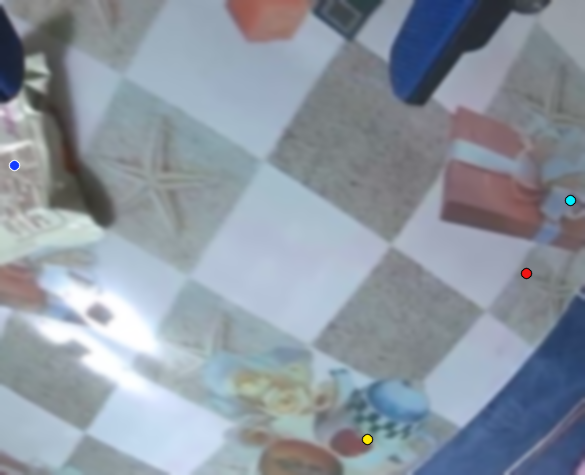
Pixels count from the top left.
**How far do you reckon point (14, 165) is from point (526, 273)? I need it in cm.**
24.0 cm

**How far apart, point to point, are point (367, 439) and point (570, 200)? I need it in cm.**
16.6 cm

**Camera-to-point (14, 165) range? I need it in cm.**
16.2 cm

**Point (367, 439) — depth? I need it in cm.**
24.8 cm

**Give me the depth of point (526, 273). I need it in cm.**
21.8 cm

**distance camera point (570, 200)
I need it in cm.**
20.5 cm

